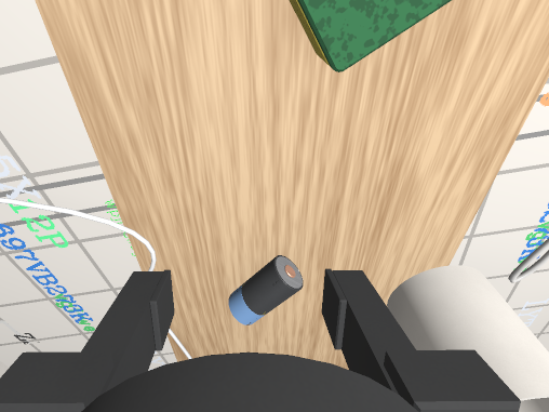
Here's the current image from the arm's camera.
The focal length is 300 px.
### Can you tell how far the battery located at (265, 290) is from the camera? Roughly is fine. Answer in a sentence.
The distance from the camera to the battery located at (265, 290) is 19 cm.

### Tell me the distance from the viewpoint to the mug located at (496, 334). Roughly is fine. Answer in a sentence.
The distance from the camera to the mug located at (496, 334) comes out to 19 cm.

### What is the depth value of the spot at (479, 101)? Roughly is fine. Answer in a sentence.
From where the picture was taken, the spot at (479, 101) is about 15 cm away.

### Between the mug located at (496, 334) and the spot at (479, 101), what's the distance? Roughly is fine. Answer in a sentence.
The segment joining the mug located at (496, 334) and the spot at (479, 101) has a length of 14 cm.

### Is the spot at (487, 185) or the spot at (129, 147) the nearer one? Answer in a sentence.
Measured from the camera, the closer of the spot at (487, 185) and the spot at (129, 147) is the spot at (129, 147).

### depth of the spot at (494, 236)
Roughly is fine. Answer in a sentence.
The spot at (494, 236) sits 22 cm from the camera.

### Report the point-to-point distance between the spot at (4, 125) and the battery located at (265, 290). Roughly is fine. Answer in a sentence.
distance from the spot at (4, 125) to the battery located at (265, 290) is roughly 17 cm

